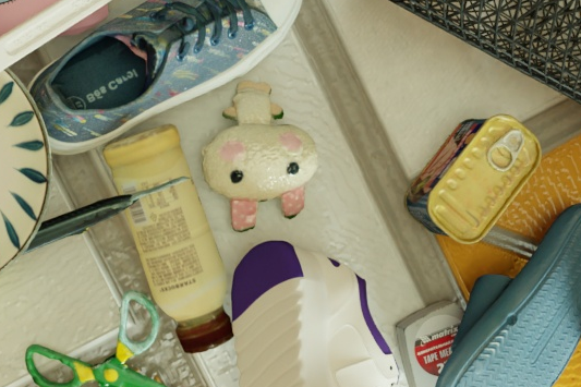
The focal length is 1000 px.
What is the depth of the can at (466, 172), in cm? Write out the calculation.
Endpoints: (518, 121), (430, 231)
Physical span ≈ 10.7 cm
Apparent span = √((518 - 430)² + (231 - 121)²) = 141 px
Depth = focal length · physical span / apparent span = 1000 · 10.7 / 141 = 75.9 cm
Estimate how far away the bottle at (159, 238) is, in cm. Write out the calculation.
Endpoints: (137, 132), (209, 350)
Physical span ≈ 16.5 cm
Apparent span = √((209 - 137)² + (350 - 132)²) = 230 px
Depth = focal length · physical span / apparent span = 1000 · 16.5 / 230 = 71.7 cm
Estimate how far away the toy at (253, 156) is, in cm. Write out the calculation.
Endpoints: (245, 80), (245, 231)
Physical span ≈ 11.2 cm
Apparent span = 231 - 80 = 151 px
Depth = focal length · physical span / apparent span = 1000 · 11.2 / 151 = 74.2 cm
